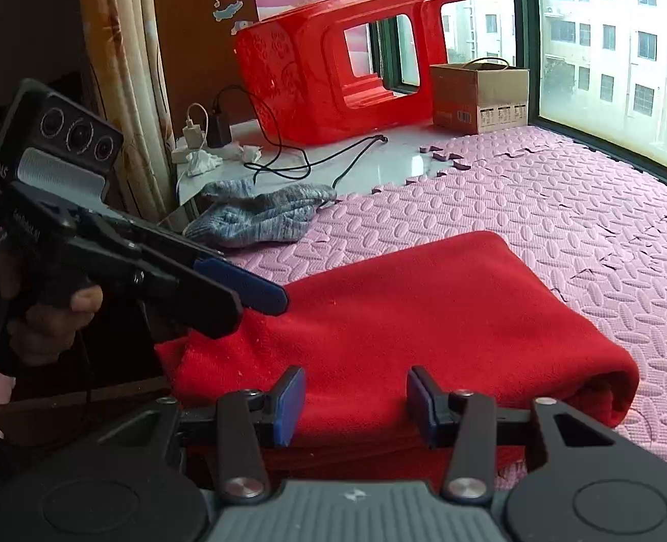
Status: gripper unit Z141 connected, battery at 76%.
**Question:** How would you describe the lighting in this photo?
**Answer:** Daylight enters through the windows at the upper right, while the left side of the scene is comparatively dark.

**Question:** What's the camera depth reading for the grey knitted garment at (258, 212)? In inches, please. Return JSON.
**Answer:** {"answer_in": 16.8}

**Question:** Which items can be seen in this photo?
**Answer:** Folded red fabric, grey fabric, cardboard box, red plastic furniture, cables, curtain, grippers, pink mat

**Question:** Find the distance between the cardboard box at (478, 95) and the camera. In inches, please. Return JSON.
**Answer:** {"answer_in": 24.9}

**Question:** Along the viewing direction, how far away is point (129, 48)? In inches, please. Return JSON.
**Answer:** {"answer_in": 23.0}

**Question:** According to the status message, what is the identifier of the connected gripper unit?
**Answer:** The connected gripper unit is Z141.

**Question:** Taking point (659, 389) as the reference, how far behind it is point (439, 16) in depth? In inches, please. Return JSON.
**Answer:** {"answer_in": 19.1}

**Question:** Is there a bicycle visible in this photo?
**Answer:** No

